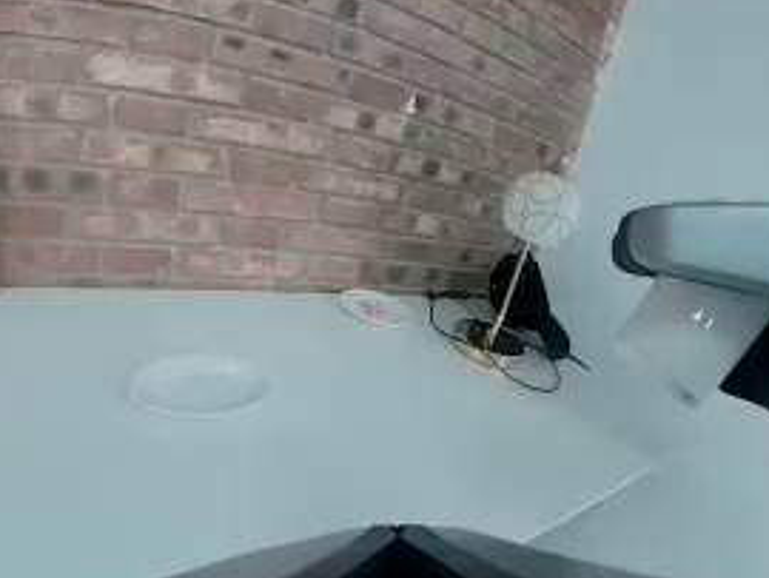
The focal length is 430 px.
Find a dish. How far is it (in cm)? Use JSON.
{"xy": [195, 385], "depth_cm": 50.7}
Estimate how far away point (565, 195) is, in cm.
63.5
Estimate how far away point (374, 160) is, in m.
0.789
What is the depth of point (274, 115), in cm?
65.4
